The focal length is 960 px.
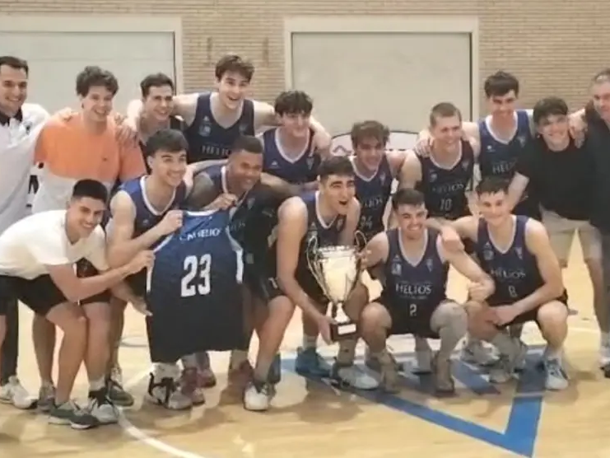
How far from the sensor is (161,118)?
4.74m

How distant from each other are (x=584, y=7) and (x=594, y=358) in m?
11.1

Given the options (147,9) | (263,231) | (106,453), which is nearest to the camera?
(106,453)

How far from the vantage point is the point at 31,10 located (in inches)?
521

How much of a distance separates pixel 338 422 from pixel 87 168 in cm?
162

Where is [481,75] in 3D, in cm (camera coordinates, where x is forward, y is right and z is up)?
(1492, 275, 239)

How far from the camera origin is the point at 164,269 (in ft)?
14.1

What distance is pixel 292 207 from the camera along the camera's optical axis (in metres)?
4.47

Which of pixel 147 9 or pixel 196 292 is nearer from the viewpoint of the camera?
pixel 196 292

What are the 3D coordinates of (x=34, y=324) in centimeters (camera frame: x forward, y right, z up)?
(454, -128, -45)

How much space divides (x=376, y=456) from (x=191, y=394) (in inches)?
43.9

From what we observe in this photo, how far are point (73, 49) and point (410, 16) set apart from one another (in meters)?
5.06

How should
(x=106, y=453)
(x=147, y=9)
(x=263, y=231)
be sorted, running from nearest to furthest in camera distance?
(x=106, y=453) < (x=263, y=231) < (x=147, y=9)

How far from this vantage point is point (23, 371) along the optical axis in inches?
205

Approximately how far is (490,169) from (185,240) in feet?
5.66

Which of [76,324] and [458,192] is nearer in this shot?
[76,324]

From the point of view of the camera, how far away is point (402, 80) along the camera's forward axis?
14.7m

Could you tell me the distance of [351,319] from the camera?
469 cm

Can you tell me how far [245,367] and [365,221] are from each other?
98cm

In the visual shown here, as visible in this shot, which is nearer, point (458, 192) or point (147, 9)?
point (458, 192)

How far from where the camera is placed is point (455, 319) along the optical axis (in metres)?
4.59

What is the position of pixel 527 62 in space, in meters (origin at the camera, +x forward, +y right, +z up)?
(15.08, 3.49, 2.62)

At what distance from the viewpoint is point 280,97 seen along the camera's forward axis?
15.5ft
